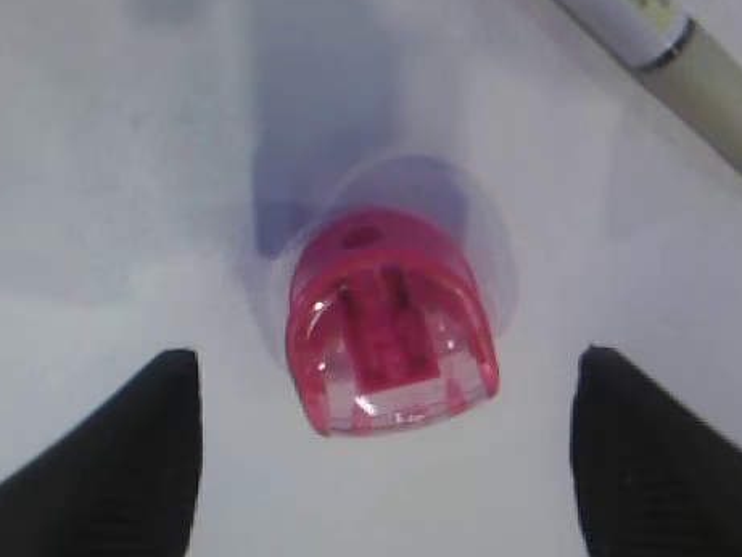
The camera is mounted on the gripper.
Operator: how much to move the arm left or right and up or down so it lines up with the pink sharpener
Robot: 0.001 m to the right, 0.003 m up
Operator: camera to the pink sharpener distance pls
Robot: approximately 0.137 m
